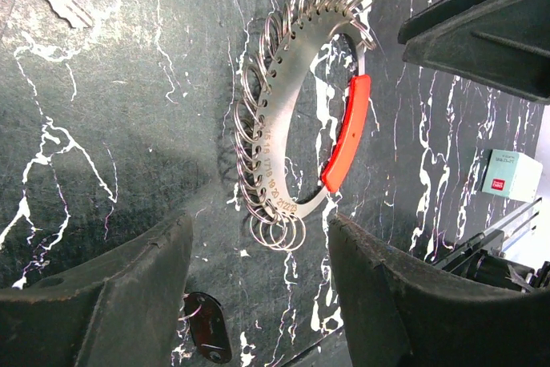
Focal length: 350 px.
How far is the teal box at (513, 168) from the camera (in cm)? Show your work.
Actual span: about 5.6 cm
Endpoints: (506, 197), (518, 152)
Span in the image = sqrt((518 - 506)^2 + (197 - 152)^2) = 47 px
Distance from the camera = focal length * actual span / span in the image = 350 * 5.6 / 47 = 41.7 cm
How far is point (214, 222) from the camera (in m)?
0.181
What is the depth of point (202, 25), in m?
0.156
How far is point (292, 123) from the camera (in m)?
0.203
